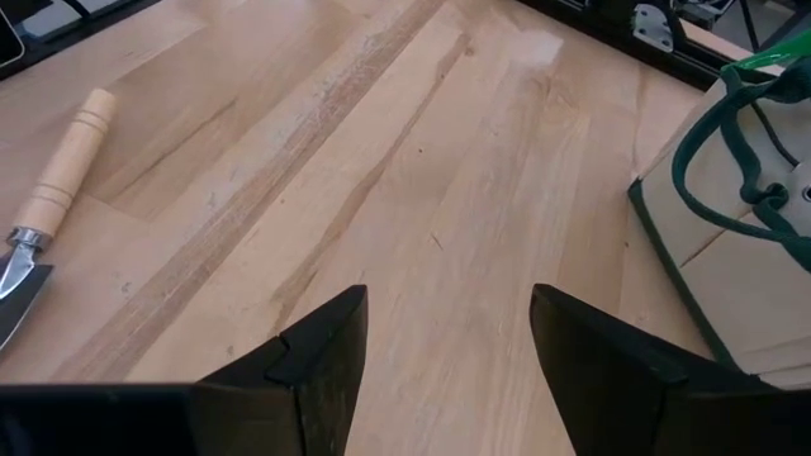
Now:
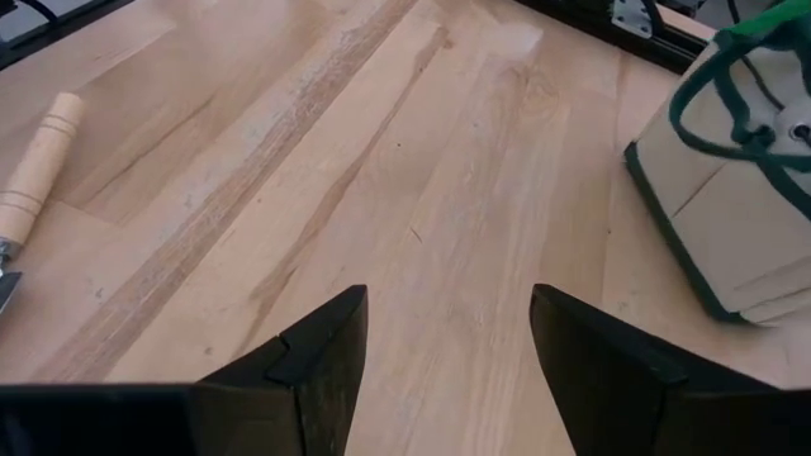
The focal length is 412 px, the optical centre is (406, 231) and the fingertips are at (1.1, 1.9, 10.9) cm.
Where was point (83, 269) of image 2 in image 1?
[111, 263]
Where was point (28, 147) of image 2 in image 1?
[62, 141]
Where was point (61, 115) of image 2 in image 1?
[94, 111]
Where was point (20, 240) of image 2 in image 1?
[51, 232]
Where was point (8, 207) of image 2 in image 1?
[41, 200]
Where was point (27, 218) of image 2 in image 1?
[58, 211]
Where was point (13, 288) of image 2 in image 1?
[44, 280]
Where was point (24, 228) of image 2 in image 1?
[55, 221]
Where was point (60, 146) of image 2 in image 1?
[92, 141]
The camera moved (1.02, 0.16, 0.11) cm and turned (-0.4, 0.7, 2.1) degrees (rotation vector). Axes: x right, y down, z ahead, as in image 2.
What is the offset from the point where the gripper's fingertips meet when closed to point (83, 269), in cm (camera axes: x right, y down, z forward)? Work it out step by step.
Same point in image 1: (111, 263)
Lens distortion: small
With the camera's turn undone = (111, 263) rotated by (0.4, -0.7, -2.1) degrees = (105, 271)
Shift in x = 105 - 83 = 22 px
Pixels from centre = 105 - 406 = -301 px
Depth = (focal length × move right - pixels from centre × move ahead) / shift = (412 × 1.02 - (-301) × 0.11) / 22 = (420.24 - (-33.11)) / 22 = 453.35 / 22 = 20.6 cm
Right of the camera ≈ -16.4 cm
Down from the camera ≈ 1.9 cm
From the fingertips = (right, down, depth) - fingertips = (-16.4, 1.9, 20.6) - (1.1, 1.9, 10.9) = (-17.5, 0.0, 9.7) cm
Is that point where the fingertips would close? no
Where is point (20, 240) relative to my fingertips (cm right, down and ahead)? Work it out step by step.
Same point in image 1: (51, 232)
Lens distortion: small
With the camera's turn undone = (51, 232) rotated by (0.4, -0.7, -2.1) degrees = (42, 242)
Shift in x = 42 - 20 = 22 px
Pixels from centre = 42 - 406 = -364 px
Depth = (focal length × move right - pixels from centre × move ahead) / shift = (412 × 1.02 - (-364) × 0.11) / 22 = (420.24 - (-40.04)) / 22 = 460.28 / 22 = 20.9 cm
Right of the camera ≈ -19.8 cm
Down from the camera ≈ 0.4 cm
From the fingertips = (right, down, depth) - fingertips = (-19.8, 0.4, 20.9) - (1.1, 1.9, 10.9) = (-20.9, -1.5, 10.0) cm
Is that point where the fingertips would close? no
